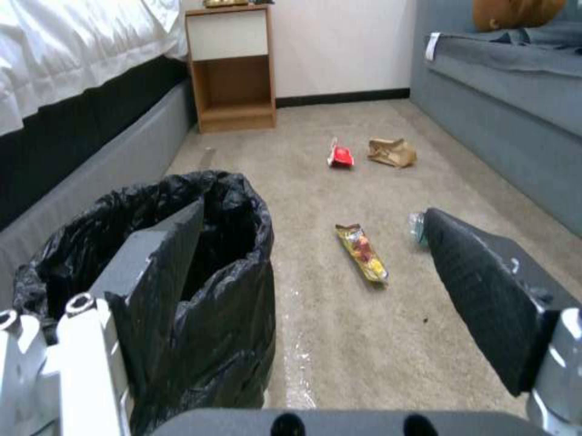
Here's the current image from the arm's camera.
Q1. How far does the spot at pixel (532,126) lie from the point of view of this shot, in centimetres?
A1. 84.2 cm.

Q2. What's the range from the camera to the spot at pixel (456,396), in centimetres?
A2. 47.1 cm.

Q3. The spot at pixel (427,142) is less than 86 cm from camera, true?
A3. No.

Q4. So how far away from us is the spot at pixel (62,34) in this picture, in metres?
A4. 0.610 m.

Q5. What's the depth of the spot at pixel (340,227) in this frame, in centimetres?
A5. 81.4 cm.

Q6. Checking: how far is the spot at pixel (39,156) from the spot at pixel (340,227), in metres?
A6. 0.706 m.

